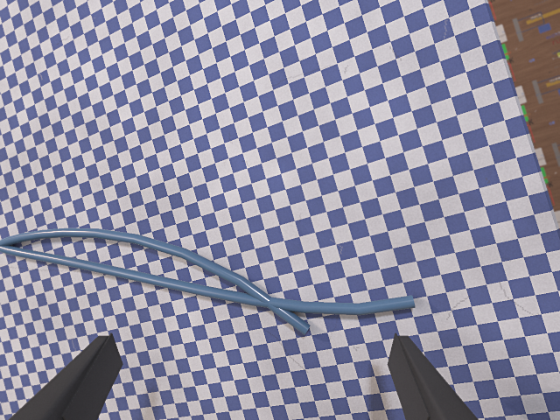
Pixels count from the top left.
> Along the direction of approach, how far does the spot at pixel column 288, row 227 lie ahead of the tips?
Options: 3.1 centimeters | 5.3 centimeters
5.3 centimeters
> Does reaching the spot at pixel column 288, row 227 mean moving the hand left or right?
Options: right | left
right
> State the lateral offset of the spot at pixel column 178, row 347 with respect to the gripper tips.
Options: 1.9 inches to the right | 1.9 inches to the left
1.9 inches to the left
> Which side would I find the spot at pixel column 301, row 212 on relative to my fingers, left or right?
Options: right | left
right
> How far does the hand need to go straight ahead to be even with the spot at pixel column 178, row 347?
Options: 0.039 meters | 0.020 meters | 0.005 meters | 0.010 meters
0.039 meters
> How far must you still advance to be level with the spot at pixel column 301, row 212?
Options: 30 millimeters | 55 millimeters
55 millimeters
